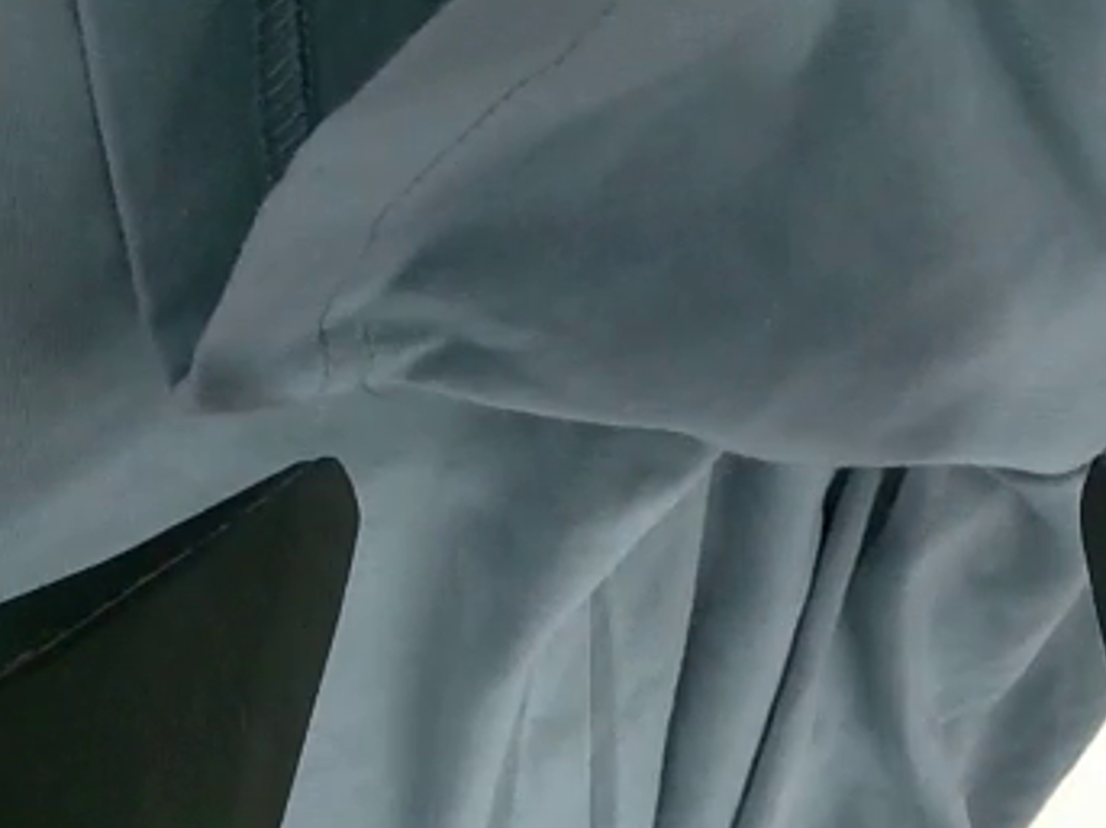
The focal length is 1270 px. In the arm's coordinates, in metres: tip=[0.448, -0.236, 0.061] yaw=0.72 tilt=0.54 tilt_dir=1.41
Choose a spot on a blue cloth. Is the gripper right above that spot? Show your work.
Blue cloth: pixel (714, 62)
Spot straight below the gripper: (634, 375)
Error right in the picture ≈ 0.014 m
Error up in the picture ≈ 0.039 m
Picture right, in the arm's axes = (cos(yaw), sin(yaw)) = (cos(0.72), sin(0.72)) = (0.752, 0.659)
Picture up, in the arm's axes = (-sin(yaw), cos(yaw)) = (-0.659, 0.752)
Move = error right × picture right + error up × picture up = 0.014 × (0.752, 0.659) + 0.039 × (-0.659, 0.752) = (-0.015, 0.039) m
Target = tip + move = (0.448, -0.236) + (-0.015, 0.039) = (0.433, -0.197) m
Distance to move = √((-0.015)² + 0.039²) = 0.042 m
Lined up (within 0.02 m)? 0.042 ≥ 0.02, so no
